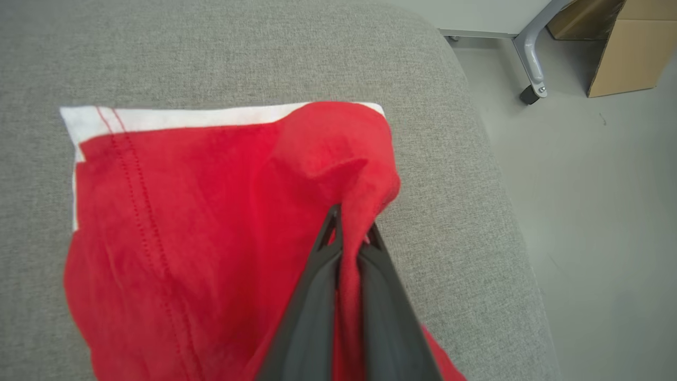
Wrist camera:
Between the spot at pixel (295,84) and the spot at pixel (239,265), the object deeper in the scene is the spot at pixel (295,84).
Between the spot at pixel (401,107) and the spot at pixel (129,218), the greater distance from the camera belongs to the spot at pixel (401,107).
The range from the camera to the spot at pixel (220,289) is 12cm.
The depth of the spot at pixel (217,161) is 14cm.
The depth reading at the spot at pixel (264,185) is 13cm.
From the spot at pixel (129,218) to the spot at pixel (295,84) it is 11cm.
